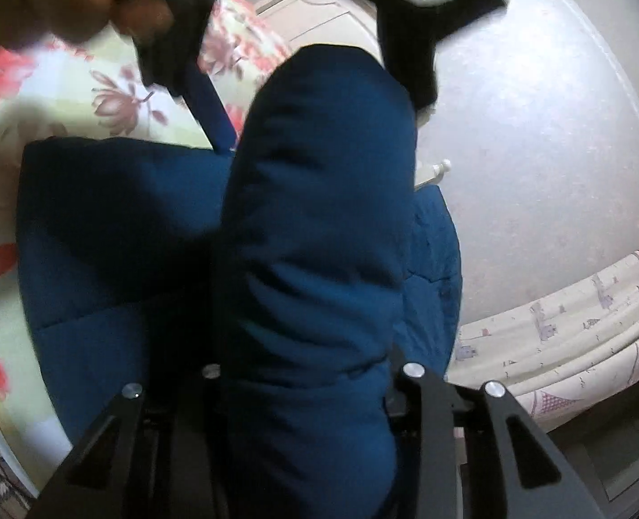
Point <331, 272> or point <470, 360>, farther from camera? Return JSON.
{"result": "point <470, 360>"}
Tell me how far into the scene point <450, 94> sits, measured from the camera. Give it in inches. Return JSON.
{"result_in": 43}
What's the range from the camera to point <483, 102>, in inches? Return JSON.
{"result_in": 41}
